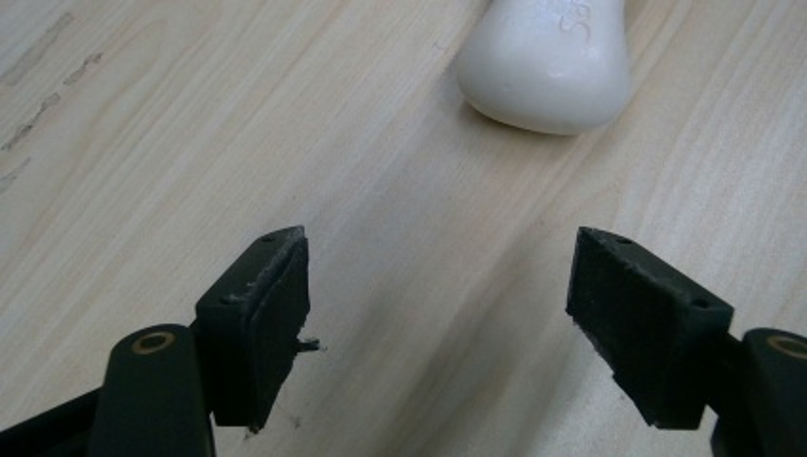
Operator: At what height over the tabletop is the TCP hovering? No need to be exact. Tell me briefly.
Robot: To bring its tips level with the tabletop, the hand must descend 23mm.
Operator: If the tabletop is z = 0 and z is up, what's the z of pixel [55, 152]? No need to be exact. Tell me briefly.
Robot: Relative to the tabletop, the height of pixel [55, 152] is 0mm.
